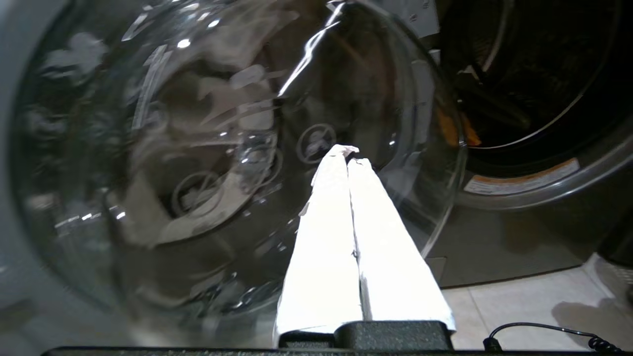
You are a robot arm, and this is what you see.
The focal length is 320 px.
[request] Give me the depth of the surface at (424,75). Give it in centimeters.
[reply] 42.6 centimeters
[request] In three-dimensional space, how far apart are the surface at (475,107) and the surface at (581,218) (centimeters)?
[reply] 44.2 centimeters
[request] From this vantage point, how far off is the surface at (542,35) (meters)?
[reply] 0.894 meters
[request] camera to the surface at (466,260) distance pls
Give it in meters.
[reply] 0.773 meters
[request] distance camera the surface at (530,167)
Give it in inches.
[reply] 26.5 inches
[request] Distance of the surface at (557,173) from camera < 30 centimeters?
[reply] no
